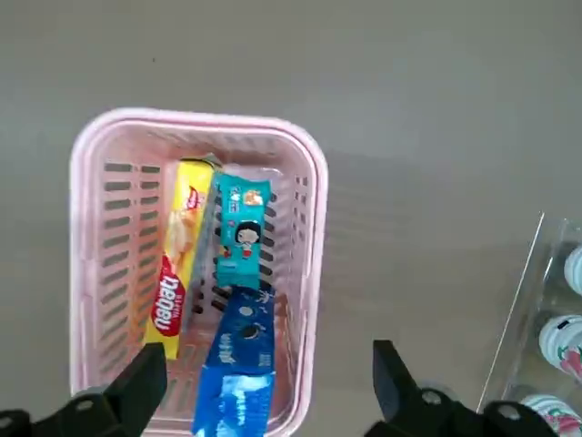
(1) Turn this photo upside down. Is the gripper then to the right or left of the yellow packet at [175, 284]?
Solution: left
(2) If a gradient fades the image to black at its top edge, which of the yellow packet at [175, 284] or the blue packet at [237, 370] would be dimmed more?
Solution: the yellow packet
